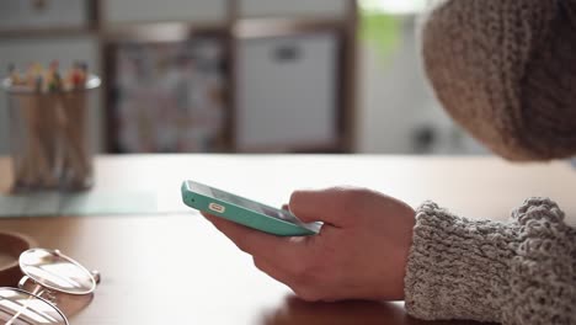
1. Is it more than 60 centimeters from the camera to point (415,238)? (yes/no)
yes
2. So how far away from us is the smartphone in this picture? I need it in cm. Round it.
94
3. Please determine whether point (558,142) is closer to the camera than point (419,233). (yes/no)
no
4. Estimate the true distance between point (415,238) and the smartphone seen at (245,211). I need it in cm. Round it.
12
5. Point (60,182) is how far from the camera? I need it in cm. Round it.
125
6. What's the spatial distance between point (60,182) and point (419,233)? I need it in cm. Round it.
45
